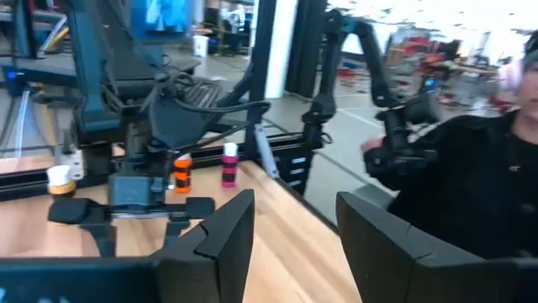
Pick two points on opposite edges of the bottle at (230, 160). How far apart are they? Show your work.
Actual size ≈ 10.4 cm
Edge pixels: (230, 142), (230, 187)
Size in pixels = 187 - 142 = 45 px
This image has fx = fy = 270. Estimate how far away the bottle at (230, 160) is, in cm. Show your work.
Depth = focal length * actual size / size in pixels = 270 * 10.4 / 45 = 62.4 cm
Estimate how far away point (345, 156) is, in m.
2.918
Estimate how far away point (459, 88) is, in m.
4.075
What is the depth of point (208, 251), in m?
0.061
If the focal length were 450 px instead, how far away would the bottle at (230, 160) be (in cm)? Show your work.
Depth = focal length * actual size / size in pixels = 450 * 10.4 / 45 = 104.0 cm
